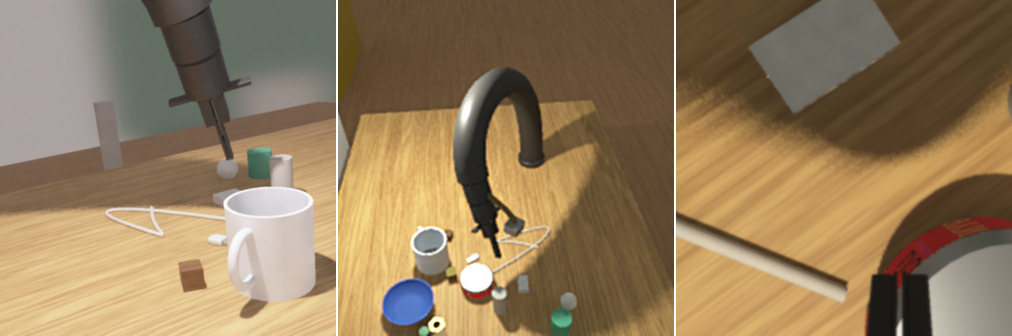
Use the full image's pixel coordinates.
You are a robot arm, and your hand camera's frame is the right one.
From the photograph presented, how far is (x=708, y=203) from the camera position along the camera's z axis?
0.189 m

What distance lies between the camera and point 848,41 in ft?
0.574

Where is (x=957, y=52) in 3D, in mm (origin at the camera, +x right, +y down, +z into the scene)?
(42, -42, 192)

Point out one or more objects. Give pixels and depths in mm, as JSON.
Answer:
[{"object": "can", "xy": [1011, 296], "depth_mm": 161}, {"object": "block", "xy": [825, 46], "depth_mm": 175}]

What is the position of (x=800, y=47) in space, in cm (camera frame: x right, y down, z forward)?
(-1.4, -3.9, 17.4)

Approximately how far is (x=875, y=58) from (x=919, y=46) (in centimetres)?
2.3

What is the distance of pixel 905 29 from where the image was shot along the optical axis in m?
0.190

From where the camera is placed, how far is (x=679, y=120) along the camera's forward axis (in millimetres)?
186

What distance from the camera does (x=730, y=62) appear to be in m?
0.186

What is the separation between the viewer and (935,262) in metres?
0.161

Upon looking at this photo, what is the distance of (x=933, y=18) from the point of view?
7.49 inches

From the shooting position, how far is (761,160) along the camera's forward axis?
0.620 feet
